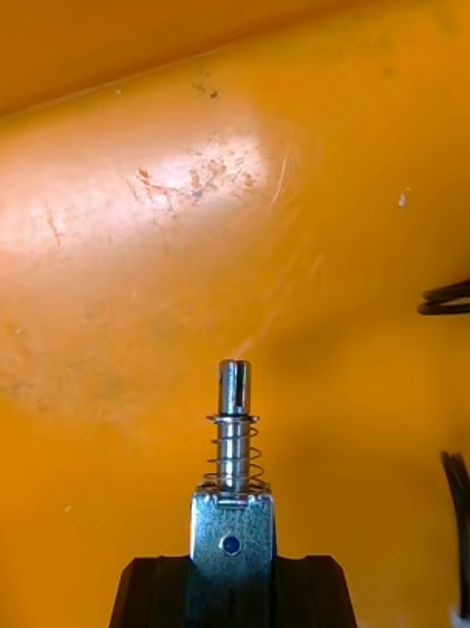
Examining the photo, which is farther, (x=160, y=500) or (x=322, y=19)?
(x=160, y=500)

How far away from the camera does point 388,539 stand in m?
0.143

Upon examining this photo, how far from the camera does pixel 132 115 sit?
0.137 meters

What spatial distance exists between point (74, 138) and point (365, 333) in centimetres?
8.1

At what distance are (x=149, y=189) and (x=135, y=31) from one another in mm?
35

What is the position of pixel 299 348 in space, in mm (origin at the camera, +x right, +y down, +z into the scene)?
(15, 8, 140)

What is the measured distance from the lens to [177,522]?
15.0cm

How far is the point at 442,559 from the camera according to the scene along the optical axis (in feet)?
0.465

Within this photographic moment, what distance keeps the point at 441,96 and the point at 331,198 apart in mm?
32

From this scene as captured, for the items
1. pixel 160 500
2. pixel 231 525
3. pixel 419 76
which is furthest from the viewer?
pixel 160 500

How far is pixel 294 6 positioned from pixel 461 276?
0.067 metres

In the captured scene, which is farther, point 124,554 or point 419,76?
point 124,554

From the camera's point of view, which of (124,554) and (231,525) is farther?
(124,554)

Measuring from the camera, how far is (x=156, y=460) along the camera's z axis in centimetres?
14.8

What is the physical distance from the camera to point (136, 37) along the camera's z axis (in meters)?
0.118

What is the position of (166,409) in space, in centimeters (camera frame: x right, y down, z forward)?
(-1.6, 2.3, 14.6)

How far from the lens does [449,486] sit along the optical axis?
5.47 inches

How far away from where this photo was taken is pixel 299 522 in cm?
14.6

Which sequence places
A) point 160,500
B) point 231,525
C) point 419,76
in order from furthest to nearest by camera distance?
point 160,500 → point 419,76 → point 231,525

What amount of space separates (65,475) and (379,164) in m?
0.106

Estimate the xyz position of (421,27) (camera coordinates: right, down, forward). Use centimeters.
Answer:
(4.0, -6.1, 12.6)

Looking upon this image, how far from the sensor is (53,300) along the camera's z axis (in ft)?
0.481

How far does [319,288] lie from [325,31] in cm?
5.6
